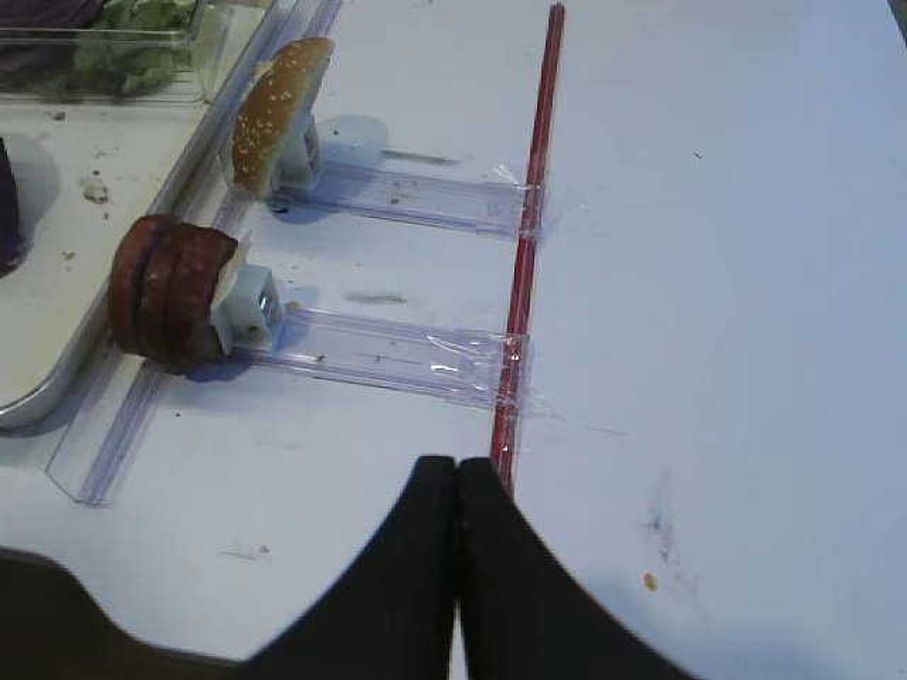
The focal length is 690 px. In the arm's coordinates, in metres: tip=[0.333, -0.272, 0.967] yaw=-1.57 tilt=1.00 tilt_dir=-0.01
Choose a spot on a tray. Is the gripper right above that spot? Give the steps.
Tray: at (55, 361)
Going straight down, the gripper lands at: (446, 678)
Error right in the picture ≈ -0.167 m
Error up in the picture ≈ 0.116 m
Picture right, in the arm's axes = (cos(yaw), sin(yaw)) = (cos(-1.57), sin(-1.57)) = (0.001, -1.000)
Picture up, in the arm's axes = (-sin(yaw), cos(yaw)) = (1.000, 0.001)
Move = error right * picture right + error up * picture up = -0.167 * (0.001, -1.000) + 0.116 * (1.000, 0.001) = (0.116, 0.167) m
Target = tip + move = (0.333, -0.272) + (0.116, 0.167) = (0.449, -0.105) m
Distance to move = sqrt(0.116^2 + 0.167^2) = 0.203 m
Lined up (within 0.02 m)? 0.203 >= 0.02, so no
